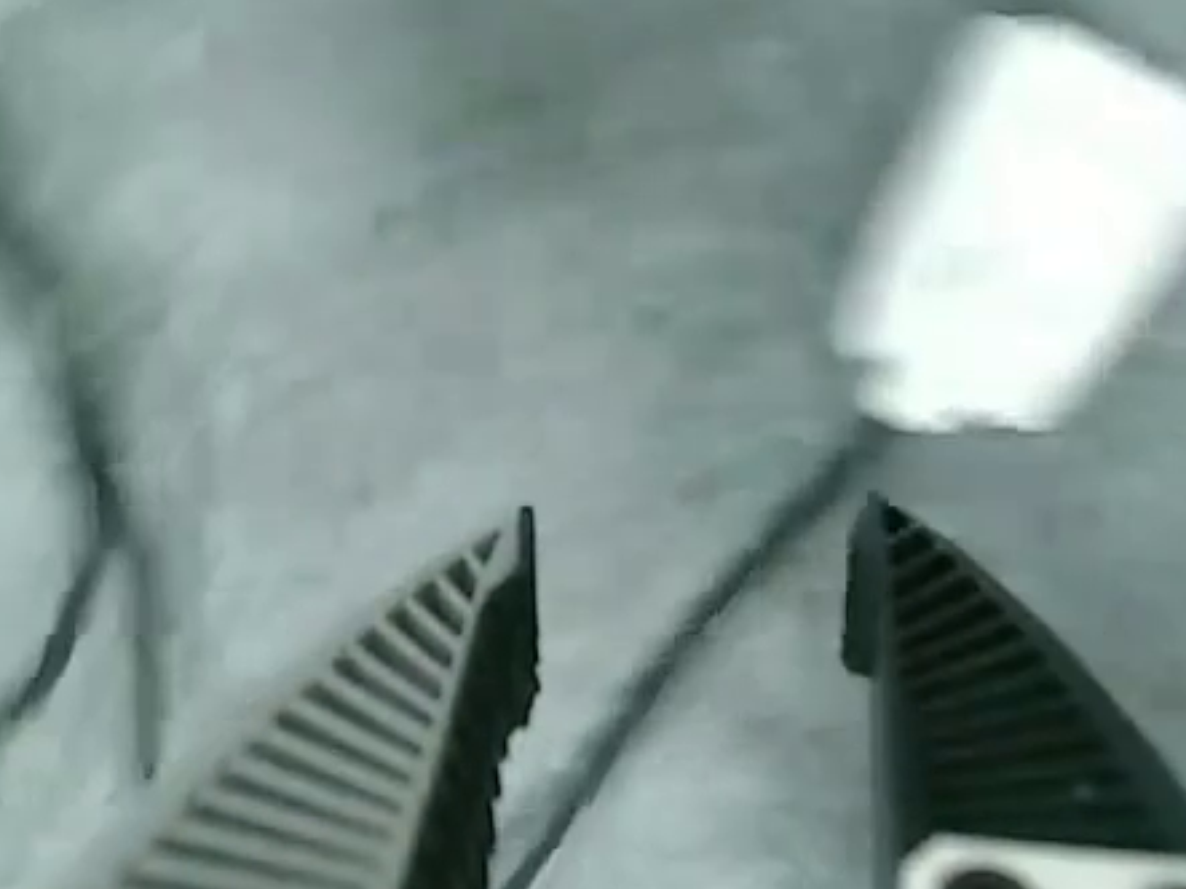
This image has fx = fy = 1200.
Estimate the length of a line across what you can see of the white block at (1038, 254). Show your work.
Physical size ≈ 4.4 cm
Opposite edges: (883, 177), (1151, 311)
Size in the image = sqrt((1151 - 883)^2 + (311 - 177)^2) = 300 px
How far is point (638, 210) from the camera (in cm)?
18.0
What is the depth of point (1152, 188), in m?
0.152
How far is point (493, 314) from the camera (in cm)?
18.5
